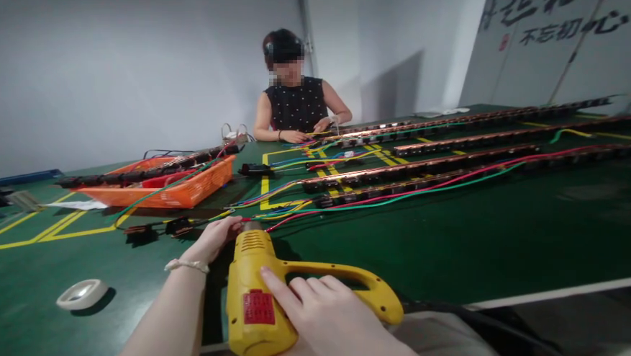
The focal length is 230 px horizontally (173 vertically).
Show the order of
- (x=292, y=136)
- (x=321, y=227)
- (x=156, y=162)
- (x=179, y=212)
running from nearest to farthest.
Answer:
(x=321, y=227) → (x=179, y=212) → (x=156, y=162) → (x=292, y=136)

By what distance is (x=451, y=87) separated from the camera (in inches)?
122.47

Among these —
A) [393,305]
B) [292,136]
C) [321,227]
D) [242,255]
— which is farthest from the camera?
[292,136]

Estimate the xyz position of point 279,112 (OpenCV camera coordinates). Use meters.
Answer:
(-0.203, -0.473, 1.316)

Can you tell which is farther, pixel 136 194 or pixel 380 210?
pixel 136 194

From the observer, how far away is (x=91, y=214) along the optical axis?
0.61 m

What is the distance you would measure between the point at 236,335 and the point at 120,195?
0.64 meters

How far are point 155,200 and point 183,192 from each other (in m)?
0.11

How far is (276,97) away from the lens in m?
1.30

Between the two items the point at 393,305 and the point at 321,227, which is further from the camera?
the point at 321,227

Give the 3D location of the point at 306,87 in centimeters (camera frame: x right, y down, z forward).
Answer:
(-5.4, -62.9, 129.2)

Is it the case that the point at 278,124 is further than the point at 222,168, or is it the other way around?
the point at 278,124

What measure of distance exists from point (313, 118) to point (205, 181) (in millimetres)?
888

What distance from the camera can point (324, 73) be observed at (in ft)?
8.12

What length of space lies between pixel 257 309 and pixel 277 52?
1.26 m

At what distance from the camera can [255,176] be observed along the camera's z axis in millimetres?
759

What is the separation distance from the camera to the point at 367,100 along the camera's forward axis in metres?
2.78

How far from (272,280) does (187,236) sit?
1.011 ft

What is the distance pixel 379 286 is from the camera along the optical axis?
263 mm

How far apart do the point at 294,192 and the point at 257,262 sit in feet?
1.08

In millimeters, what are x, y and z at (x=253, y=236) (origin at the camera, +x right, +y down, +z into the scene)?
(-93, 118, 333)

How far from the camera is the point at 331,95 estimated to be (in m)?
1.34

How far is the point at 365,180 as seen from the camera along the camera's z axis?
601 millimetres
